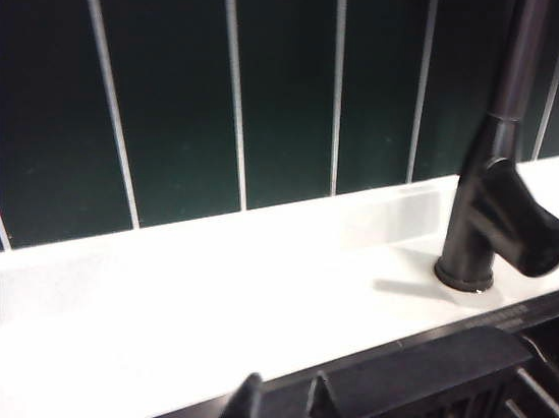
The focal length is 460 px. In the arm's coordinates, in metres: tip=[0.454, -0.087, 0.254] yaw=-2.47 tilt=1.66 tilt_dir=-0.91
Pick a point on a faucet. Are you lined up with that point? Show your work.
Faucet: pixel (498, 216)
Going straight down, the gripper lands: below the image
Gap right in the image ≈ 0.123 m
Gap up in the image ≈ 0.218 m
Image right, in the arm's axes = (cos(yaw), sin(yaw)) = (cos(-2.47), sin(-2.47)) = (-0.783, -0.622)
Image up, in the arm's axes = (-sin(yaw), cos(yaw)) = (0.622, -0.783)
Move = gap right × image right + gap up × image up = 0.123 × (-0.783, -0.622) + 0.218 × (0.622, -0.783) = (0.039, -0.247) m
New position = tip + move = (0.454, -0.087) + (0.039, -0.247) = (0.493, -0.334) m
Length of the move = √(0.039² + (-0.247)²) = 0.250 m
Lined up (within 0.02 m)? 0.250 ≥ 0.02, so no
